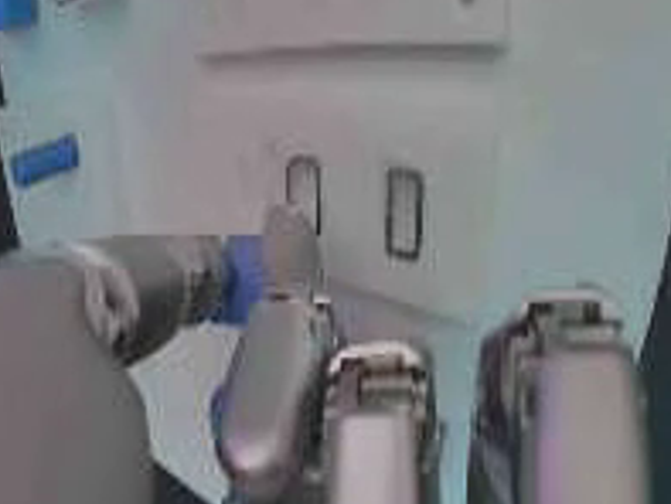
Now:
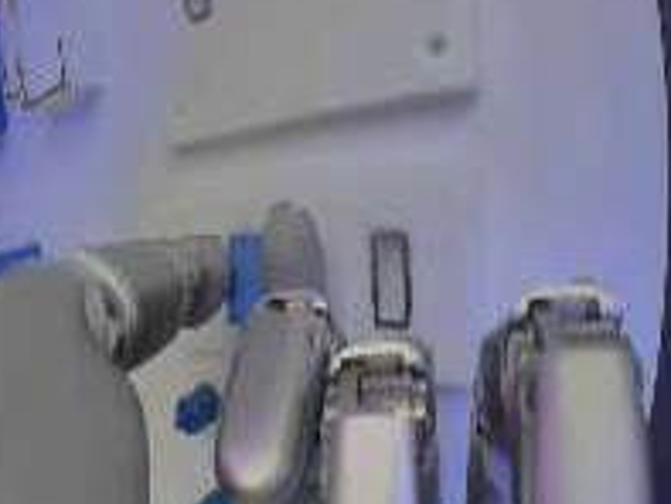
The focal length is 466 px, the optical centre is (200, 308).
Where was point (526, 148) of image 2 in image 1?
[547, 114]
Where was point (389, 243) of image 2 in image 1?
[405, 181]
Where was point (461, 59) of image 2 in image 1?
[491, 14]
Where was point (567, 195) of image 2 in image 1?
[582, 169]
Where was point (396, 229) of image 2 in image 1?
[413, 169]
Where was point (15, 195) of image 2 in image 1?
[50, 85]
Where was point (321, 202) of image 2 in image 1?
[344, 135]
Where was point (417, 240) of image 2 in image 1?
[433, 182]
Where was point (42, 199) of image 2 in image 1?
[76, 90]
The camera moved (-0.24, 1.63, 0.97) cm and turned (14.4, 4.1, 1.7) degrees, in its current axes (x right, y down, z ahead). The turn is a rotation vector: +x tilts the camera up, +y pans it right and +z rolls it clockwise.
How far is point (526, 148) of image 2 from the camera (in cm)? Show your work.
Match in image 1: (547, 114)
Lens distortion: too large to triangulate
Estimated depth ≈ 9.8 cm
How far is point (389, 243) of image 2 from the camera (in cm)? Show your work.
Match in image 1: (405, 181)
Lens distortion: too large to triangulate
Estimated depth ≈ 12.7 cm
